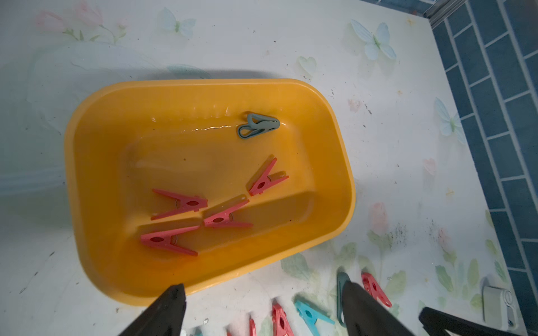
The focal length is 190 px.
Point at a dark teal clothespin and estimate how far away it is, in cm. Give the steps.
Pixel: (268, 124)
Edge pixels: (237, 129), (273, 117)
Apparent span = √((273 − 237)² + (129 − 117)²) = 38 px
Actual span ≈ 4.8 cm
Distance = focal length × actual span / apparent span = 190 × 4.8 / 38 = 24.0 cm
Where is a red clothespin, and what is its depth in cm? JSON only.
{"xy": [372, 286], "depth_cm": 26.4}
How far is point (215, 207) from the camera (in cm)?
21.7
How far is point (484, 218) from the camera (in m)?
0.399
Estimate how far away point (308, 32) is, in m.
0.317
